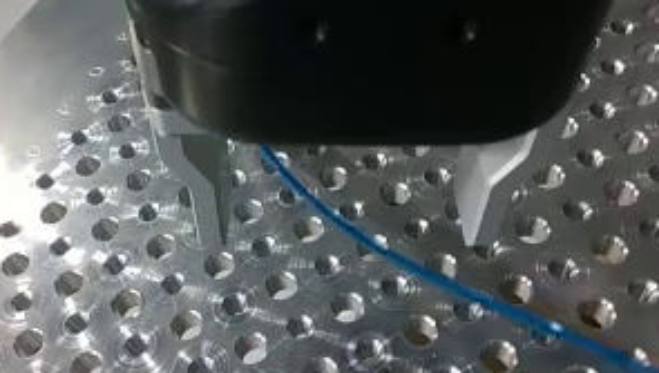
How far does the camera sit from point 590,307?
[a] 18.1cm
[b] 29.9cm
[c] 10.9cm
a
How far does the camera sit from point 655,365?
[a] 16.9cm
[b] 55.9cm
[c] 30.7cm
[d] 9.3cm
a
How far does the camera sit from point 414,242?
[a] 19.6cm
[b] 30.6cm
a
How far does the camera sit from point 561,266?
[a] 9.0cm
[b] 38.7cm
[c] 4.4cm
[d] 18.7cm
d
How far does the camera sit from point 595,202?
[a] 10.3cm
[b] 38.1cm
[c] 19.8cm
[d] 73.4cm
c
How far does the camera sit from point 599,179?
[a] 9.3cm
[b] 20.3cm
b
